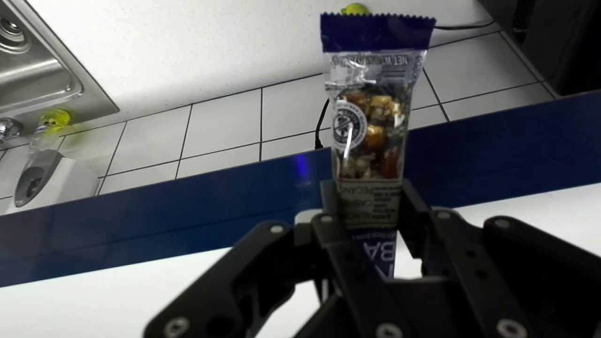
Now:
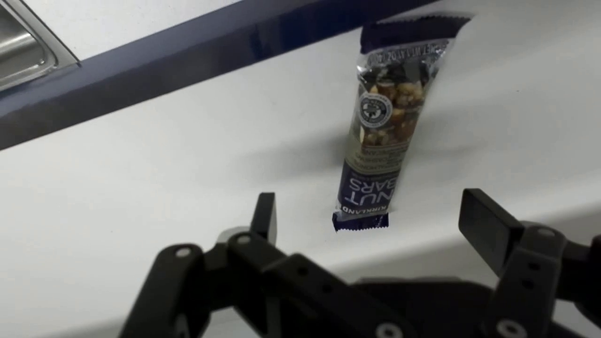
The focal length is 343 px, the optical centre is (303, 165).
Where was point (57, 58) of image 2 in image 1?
[84, 87]
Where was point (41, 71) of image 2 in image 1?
[67, 96]
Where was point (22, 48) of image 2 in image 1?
[49, 71]
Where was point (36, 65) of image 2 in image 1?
[63, 90]
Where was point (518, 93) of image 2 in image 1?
hidden
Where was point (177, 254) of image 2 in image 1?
on the gripper
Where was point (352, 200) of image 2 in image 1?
hidden
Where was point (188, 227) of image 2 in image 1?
hidden
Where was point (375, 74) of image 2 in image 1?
moved
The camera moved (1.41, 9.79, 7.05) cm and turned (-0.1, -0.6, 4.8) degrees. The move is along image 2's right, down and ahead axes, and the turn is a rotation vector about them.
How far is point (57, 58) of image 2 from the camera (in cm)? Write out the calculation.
In image 1: (84, 87)
Lens distortion: small
With the camera's turn undone = (84, 87) rotated by (0.1, 0.6, -4.8) degrees = (83, 105)
Shift in y = 105 − 58 = 47 px
Pixels from centre = 105 − 165 = -60 px
Depth = (focal length × move down − pixels from centre × move ahead) / shift = (343 × 9.79 − (-60) × 7.05) / 47 = (3357.97 − (-423)) / 47 = 3780.97 / 47 = 80.4 cm
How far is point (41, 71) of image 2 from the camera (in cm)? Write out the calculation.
In image 1: (67, 96)
Lens distortion: small
With the camera's turn undone = (67, 96) rotated by (0.1, 0.6, -4.8) degrees = (67, 116)
Shift in y = 116 − 71 = 45 px
Pixels from centre = 116 − 165 = -49 px
Depth = (focal length × move down − pixels from centre × move ahead) / shift = (343 × 9.79 − (-49) × 7.05) / 45 = (3357.97 − (-345.45)) / 45 = 3703.42 / 45 = 82.3 cm
